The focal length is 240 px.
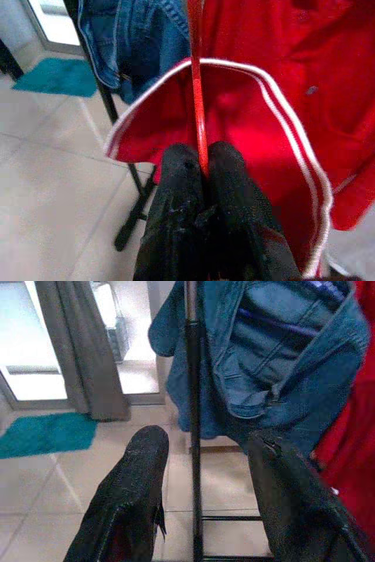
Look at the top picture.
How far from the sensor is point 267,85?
11.2cm

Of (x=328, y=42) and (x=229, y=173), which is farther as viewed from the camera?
(x=328, y=42)

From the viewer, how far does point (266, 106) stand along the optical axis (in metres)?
0.12

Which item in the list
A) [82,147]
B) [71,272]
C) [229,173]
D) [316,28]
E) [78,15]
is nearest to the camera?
[229,173]

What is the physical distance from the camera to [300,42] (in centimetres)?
25.6

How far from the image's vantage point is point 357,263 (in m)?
0.49

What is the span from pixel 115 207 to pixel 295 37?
768 mm

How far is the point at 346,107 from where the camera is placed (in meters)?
0.26

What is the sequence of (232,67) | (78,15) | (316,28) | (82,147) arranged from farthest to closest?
(82,147) → (78,15) → (316,28) → (232,67)

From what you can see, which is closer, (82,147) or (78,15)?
(78,15)

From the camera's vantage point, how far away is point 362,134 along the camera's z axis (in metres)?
0.25

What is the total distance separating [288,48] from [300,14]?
0.114 ft

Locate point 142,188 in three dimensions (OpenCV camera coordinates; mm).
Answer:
(-155, 171, 784)

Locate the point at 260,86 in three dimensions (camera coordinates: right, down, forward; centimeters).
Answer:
(3.4, -2.4, 11.3)

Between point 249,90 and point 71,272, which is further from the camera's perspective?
point 71,272

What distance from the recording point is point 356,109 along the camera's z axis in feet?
0.81

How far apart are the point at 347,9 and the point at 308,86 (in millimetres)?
84

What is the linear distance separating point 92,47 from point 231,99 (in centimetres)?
31.2

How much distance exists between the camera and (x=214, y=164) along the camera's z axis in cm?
7.8

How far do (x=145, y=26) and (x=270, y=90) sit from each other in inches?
8.31

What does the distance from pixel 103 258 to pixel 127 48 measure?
66.9 centimetres

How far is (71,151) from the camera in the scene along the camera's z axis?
989 mm

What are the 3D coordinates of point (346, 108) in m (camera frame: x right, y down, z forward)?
(0.170, -0.031, 0.256)
